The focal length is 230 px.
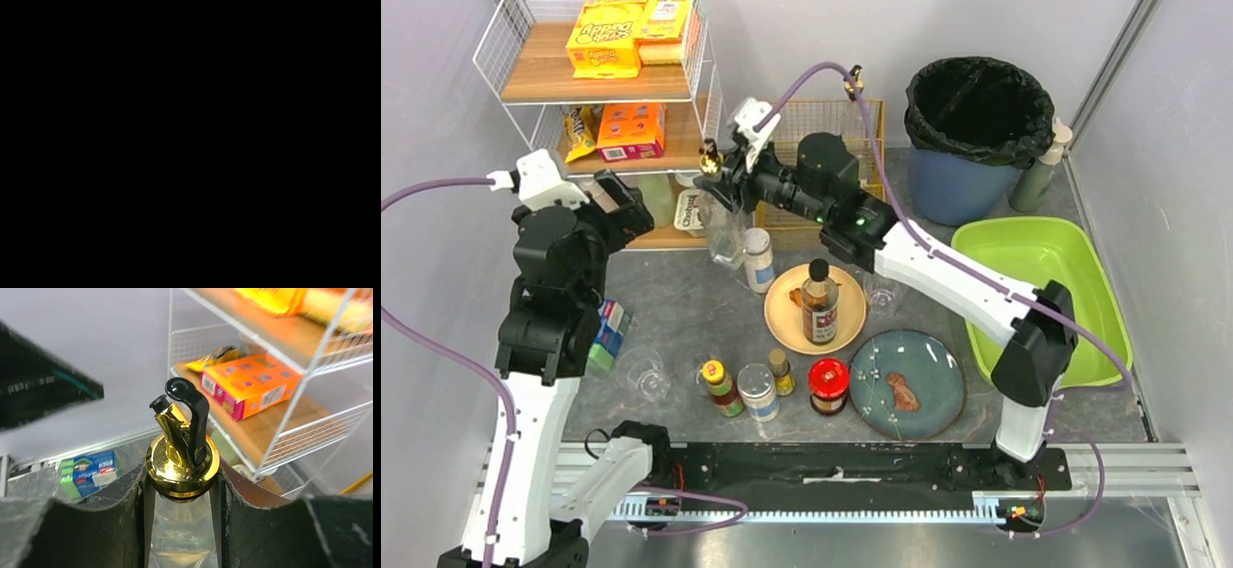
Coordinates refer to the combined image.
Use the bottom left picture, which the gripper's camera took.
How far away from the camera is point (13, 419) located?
5.70 inches

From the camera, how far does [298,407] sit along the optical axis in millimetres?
394

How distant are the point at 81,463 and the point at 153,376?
0.951 ft

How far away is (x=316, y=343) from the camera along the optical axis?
0.202 meters

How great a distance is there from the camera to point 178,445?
96 millimetres

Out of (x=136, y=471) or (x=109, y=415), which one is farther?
(x=109, y=415)

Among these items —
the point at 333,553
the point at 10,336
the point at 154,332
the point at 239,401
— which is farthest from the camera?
the point at 154,332

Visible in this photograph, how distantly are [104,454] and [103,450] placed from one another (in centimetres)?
12.0

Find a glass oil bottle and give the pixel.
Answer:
(182, 459)

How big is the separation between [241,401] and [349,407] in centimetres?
31.5

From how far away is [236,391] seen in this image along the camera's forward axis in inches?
13.65

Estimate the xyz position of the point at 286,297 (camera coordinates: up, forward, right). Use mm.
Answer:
(144, 248, 111)

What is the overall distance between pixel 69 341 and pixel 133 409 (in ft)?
0.831

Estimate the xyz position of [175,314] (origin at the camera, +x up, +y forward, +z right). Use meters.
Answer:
(0.266, 0.527, -0.023)

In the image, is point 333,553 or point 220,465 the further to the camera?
point 220,465

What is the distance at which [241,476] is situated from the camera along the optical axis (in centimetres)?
10.0

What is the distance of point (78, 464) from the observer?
50.2cm

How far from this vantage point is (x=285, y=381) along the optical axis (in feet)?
1.214
